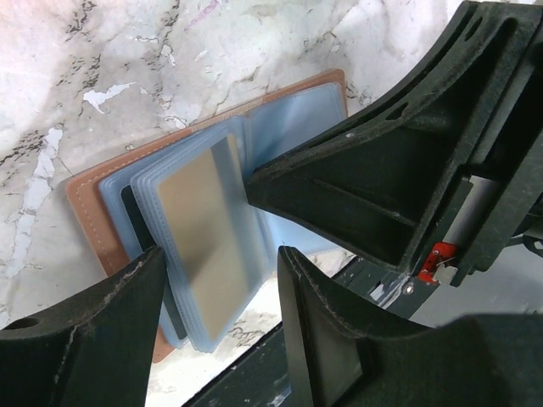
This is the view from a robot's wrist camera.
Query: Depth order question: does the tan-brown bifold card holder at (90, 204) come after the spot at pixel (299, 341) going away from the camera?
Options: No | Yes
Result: Yes
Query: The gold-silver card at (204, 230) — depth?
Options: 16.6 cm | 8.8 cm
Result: 16.6 cm
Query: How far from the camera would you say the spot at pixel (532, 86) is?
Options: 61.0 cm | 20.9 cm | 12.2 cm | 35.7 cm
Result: 12.2 cm
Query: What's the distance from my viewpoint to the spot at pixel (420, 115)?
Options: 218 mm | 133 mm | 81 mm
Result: 133 mm
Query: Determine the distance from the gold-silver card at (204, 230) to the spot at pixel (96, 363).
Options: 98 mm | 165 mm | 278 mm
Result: 98 mm
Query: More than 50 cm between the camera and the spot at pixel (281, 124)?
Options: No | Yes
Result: No
